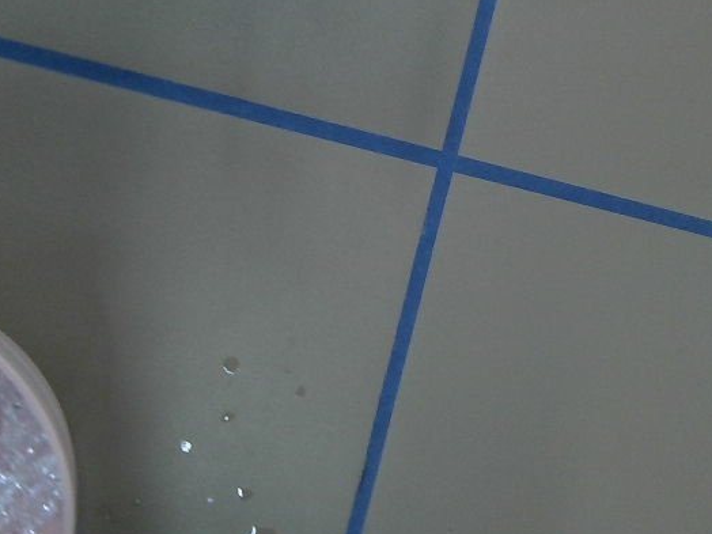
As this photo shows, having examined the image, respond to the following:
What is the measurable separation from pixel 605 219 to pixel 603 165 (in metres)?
0.033

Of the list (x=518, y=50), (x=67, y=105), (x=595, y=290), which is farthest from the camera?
(x=595, y=290)

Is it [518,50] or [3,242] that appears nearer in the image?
[3,242]

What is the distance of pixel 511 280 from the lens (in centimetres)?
38.0

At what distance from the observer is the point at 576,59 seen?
371 mm

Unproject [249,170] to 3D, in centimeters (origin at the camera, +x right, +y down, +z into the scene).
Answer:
(-5.8, -5.3, 34.2)

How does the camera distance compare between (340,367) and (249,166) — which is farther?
(340,367)

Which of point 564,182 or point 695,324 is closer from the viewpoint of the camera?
point 564,182

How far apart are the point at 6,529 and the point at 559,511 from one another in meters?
0.319

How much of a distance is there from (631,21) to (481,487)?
0.295 metres

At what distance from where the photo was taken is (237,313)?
350 millimetres

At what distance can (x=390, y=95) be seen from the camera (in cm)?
35.2

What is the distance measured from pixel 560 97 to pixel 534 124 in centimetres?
2.2

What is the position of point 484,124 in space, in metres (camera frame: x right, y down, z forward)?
(0.074, -0.082, 0.365)

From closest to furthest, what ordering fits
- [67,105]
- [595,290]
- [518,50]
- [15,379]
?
1. [15,379]
2. [67,105]
3. [518,50]
4. [595,290]

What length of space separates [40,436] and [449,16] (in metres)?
0.305

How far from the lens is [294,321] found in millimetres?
357

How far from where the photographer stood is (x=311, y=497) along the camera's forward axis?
0.371 meters

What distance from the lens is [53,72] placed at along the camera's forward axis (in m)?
0.316

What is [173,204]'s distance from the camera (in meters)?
0.336

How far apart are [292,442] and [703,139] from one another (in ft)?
1.021

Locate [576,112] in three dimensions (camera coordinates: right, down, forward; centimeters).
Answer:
(13.0, -9.2, 37.5)

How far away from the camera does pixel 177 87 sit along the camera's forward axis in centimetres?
32.9
